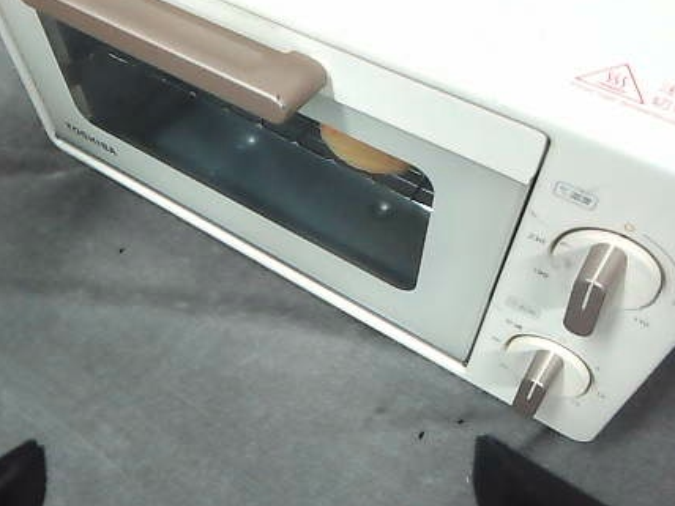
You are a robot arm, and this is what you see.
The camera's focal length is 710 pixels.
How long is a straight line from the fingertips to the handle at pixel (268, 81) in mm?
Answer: Around 163 millimeters
